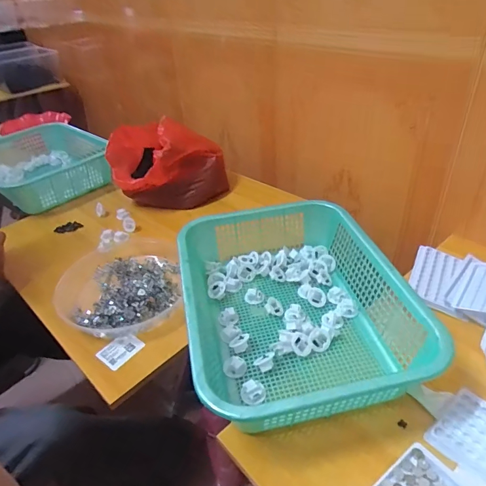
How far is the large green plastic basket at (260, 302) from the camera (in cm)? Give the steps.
Endpoints: (188, 336), (452, 337)
True size ~ 39.4 cm
Apparent size = sqrt((452 - 188)**2 + (337 - 336)**2) = 264 px
Focal length ~ 380 px
Distance = focal length * true size / apparent size = 380 * 39.4 / 264 = 56.7 cm
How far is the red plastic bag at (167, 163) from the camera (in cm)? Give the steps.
Endpoints: (106, 159), (224, 159)
True size ~ 28.3 cm
Apparent size = 224 - 106 = 118 px
Distance = focal length * true size / apparent size = 380 * 28.3 / 118 = 91.1 cm
